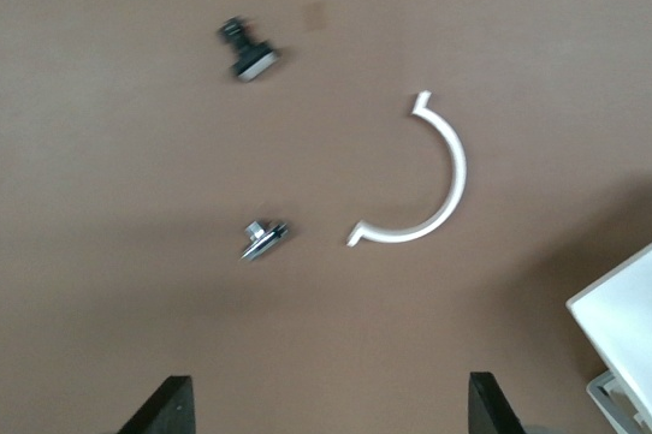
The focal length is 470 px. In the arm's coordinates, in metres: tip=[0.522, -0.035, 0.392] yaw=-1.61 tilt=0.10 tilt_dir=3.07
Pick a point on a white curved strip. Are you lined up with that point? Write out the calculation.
White curved strip: at (460, 170)
Spot straight below the gripper: (355, 198)
Gap right in the picture ~ 0.121 m
Gap up in the picture ~ 0.034 m
Picture right, in the arm's axes = (cos(yaw), sin(yaw)) = (cos(-1.61), sin(-1.61)) = (-0.039, -0.999)
Picture up, in the arm's axes = (-sin(yaw), cos(yaw)) = (0.999, -0.039)
Move = gap right * picture right + gap up * picture up = 0.121 * (-0.039, -0.999) + 0.034 * (0.999, -0.039) = (0.029, -0.122) m
Goal = tip + move = (0.522, -0.035) + (0.029, -0.122) = (0.551, -0.157) m
Length of the move = sqrt(0.029**2 + (-0.122)**2) = 0.125 m
Lined up (within 0.02 m)? 0.125 >= 0.02, so no
